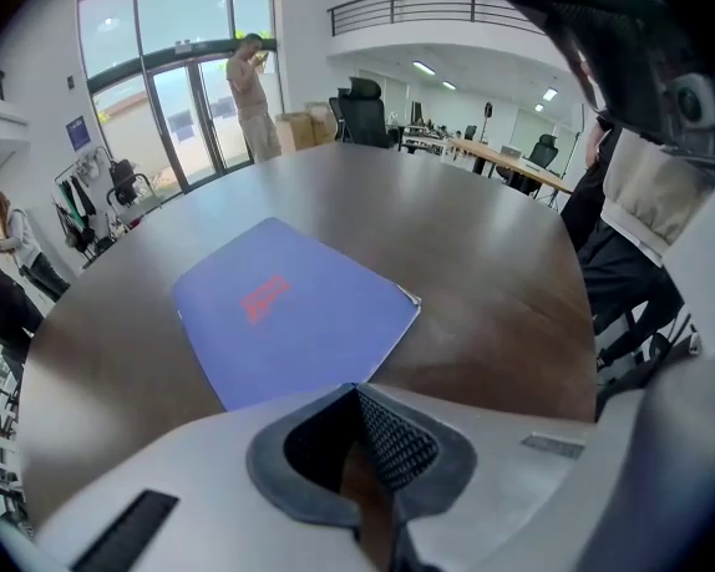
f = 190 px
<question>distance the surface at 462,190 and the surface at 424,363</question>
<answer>0.391 meters</answer>
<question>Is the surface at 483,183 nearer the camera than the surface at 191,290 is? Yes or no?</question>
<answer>no</answer>
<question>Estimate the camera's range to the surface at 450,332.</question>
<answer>0.156 meters</answer>
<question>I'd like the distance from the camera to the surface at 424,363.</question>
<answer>0.140 meters</answer>
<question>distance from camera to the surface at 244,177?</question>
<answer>0.407 meters</answer>
